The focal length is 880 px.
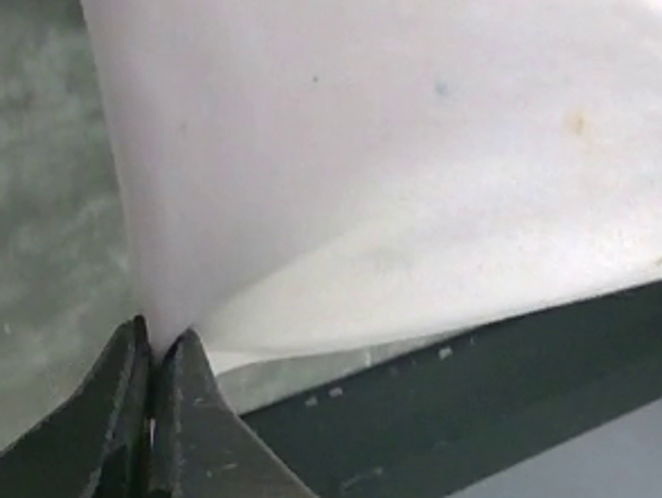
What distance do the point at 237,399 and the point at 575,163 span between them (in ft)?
0.513

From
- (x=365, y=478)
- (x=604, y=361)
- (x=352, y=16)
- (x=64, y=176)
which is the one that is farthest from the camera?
(x=604, y=361)

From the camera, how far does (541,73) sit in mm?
221

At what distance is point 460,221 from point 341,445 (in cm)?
19.3

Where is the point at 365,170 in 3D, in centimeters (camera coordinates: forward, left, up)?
(20.1, -0.7, 1.8)

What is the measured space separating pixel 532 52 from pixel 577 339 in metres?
0.239

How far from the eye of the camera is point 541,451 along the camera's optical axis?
0.489 m

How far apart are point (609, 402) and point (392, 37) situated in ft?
1.127

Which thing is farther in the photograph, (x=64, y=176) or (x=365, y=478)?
(x=365, y=478)

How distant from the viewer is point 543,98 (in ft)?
0.732

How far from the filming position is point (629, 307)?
437mm

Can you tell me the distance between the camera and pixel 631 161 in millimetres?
237

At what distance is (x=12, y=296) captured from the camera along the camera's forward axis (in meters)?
0.240

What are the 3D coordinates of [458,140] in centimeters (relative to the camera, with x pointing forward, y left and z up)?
(21.3, -2.9, 2.5)

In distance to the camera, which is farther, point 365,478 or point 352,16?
point 365,478

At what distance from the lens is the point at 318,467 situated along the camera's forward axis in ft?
1.245

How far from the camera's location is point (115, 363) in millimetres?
120

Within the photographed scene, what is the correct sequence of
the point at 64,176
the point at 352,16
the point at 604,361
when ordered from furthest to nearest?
the point at 604,361 > the point at 64,176 > the point at 352,16

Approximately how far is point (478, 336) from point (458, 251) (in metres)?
0.184

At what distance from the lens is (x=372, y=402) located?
0.372 m

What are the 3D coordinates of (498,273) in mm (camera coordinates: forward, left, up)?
(213, -38, -6)

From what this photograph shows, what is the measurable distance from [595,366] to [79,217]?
30.4cm
